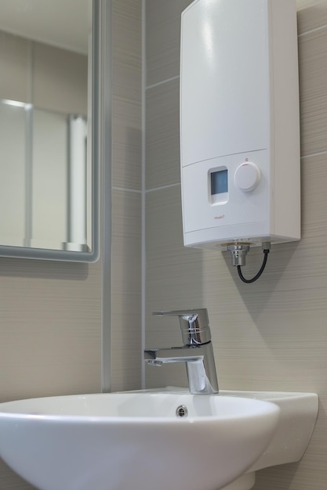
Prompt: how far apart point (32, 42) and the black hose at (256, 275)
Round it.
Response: 0.6 m

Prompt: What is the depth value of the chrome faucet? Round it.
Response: 1.9 m

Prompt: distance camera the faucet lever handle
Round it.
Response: 1.9 m

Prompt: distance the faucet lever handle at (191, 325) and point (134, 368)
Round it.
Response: 0.3 m

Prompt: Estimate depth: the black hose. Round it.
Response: 1.9 m

